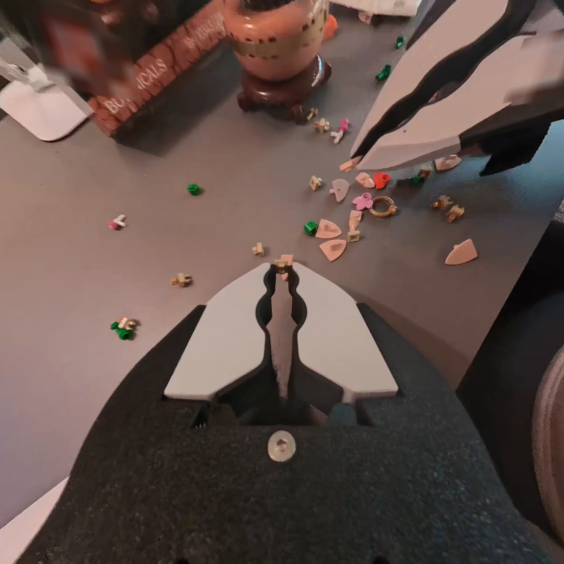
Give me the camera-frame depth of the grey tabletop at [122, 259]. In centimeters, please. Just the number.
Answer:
20.6
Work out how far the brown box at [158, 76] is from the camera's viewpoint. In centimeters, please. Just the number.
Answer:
21.4
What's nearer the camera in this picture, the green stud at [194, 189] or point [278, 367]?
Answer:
point [278, 367]
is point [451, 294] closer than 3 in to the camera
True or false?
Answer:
False
